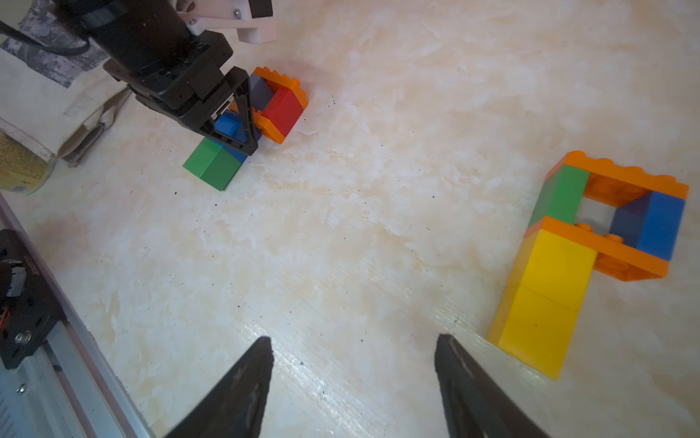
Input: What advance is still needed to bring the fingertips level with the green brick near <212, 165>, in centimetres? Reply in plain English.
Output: About 18.8 centimetres.
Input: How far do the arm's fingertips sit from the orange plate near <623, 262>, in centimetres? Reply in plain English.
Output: 17.7 centimetres.
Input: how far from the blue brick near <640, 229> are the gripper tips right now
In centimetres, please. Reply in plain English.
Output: Roughly 19.0 centimetres.
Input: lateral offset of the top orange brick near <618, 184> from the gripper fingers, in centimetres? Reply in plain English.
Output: It comes to 18.0 centimetres right.
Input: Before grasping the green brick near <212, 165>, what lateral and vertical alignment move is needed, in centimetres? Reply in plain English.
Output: It needs 14.9 centimetres left and 1.3 centimetres up.
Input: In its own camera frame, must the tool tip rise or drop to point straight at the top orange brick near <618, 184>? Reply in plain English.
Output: The answer is up.
